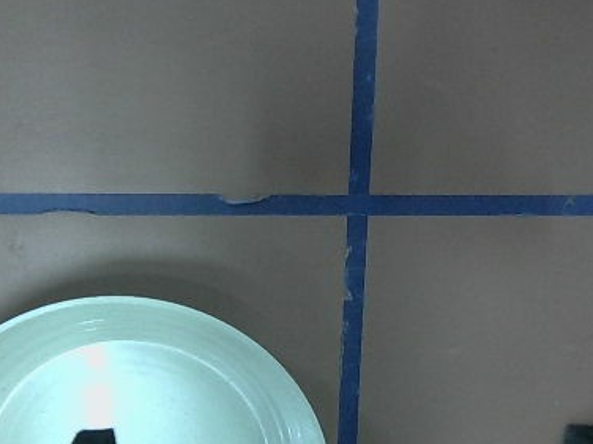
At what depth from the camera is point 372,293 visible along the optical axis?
1.154 ft

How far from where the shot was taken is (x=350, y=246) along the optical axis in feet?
1.136

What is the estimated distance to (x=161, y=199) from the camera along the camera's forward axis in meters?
0.335

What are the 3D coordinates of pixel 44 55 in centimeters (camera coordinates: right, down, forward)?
(-10.8, -7.1, 32.0)

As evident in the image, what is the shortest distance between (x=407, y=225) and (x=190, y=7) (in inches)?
5.42

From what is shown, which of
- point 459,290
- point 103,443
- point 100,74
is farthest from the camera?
point 459,290

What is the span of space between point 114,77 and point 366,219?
0.129 meters

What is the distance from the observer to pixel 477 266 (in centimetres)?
35.3

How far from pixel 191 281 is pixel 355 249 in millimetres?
78

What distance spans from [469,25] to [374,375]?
6.64 inches

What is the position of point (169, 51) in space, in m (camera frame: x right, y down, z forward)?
(-0.055, -0.074, 0.323)

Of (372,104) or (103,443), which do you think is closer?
(103,443)

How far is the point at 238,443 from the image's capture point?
35.4cm

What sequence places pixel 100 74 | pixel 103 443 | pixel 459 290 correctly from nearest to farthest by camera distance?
pixel 103 443
pixel 100 74
pixel 459 290

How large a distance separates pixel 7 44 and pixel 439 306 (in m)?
0.228

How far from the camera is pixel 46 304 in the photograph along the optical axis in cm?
34.1

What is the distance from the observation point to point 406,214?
34.5 cm

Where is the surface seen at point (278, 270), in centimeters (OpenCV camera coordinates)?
(-0.9, 2.3, 34.6)

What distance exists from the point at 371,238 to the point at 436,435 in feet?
0.359

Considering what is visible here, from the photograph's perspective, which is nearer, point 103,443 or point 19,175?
point 103,443

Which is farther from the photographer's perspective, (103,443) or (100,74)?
(100,74)

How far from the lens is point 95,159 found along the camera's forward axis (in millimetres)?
330

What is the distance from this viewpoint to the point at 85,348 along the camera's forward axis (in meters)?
0.337
